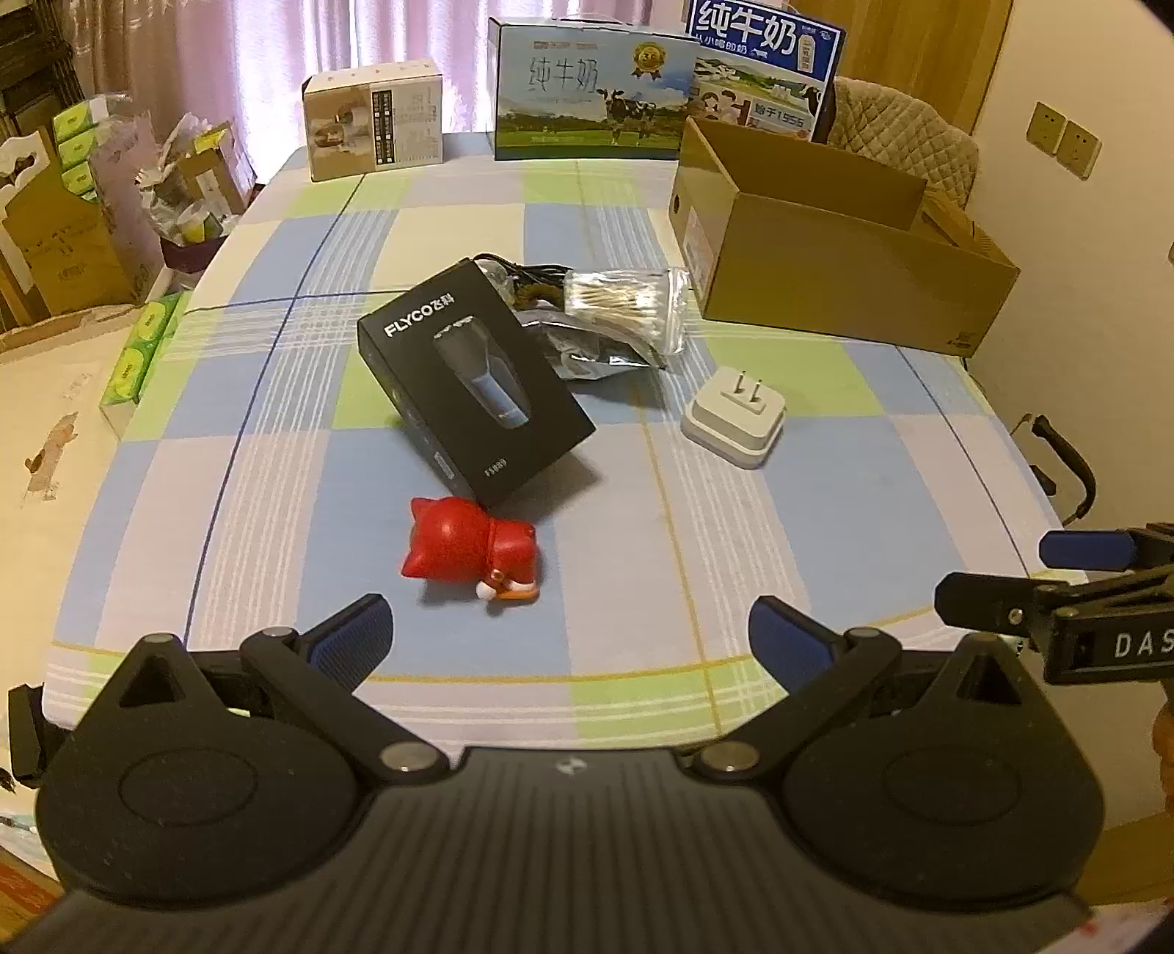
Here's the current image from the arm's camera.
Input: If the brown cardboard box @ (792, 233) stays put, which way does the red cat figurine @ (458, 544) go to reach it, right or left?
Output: right
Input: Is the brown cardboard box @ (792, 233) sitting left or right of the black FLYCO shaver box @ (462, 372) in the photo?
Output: right
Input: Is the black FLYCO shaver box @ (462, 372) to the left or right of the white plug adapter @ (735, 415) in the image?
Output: left
